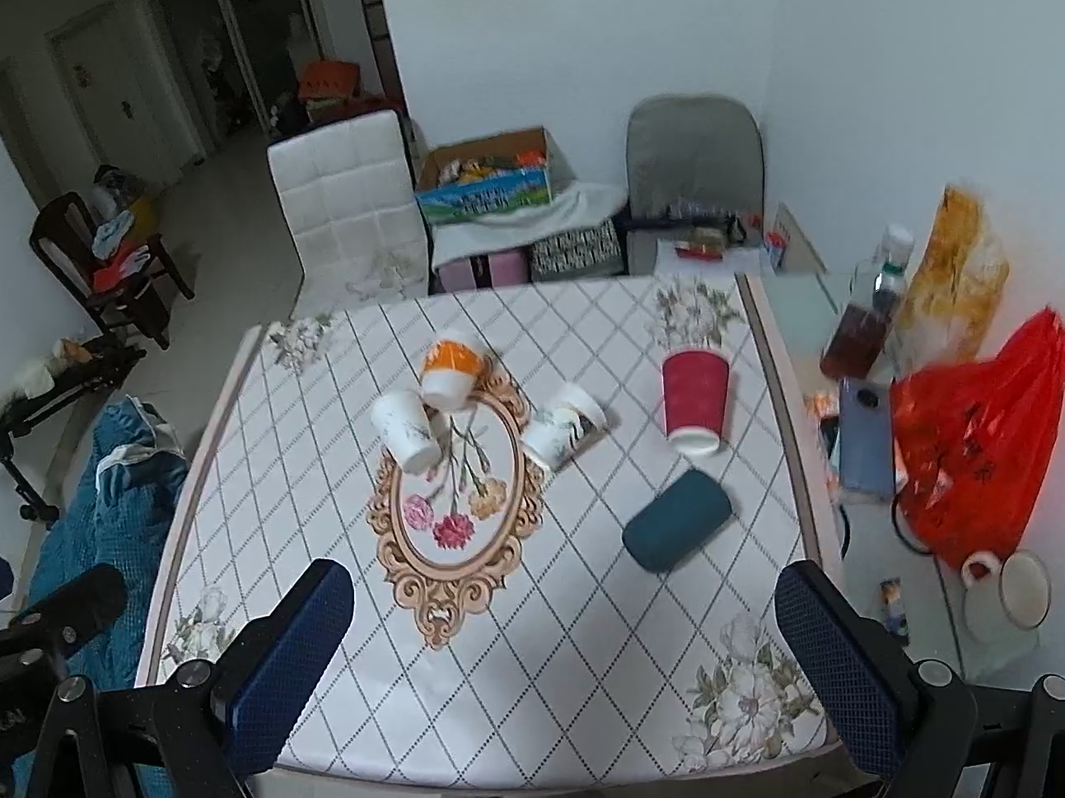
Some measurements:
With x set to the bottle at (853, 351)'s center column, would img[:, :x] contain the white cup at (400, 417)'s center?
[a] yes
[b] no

[a]

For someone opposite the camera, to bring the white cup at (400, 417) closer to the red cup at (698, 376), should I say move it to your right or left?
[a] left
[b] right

[a]

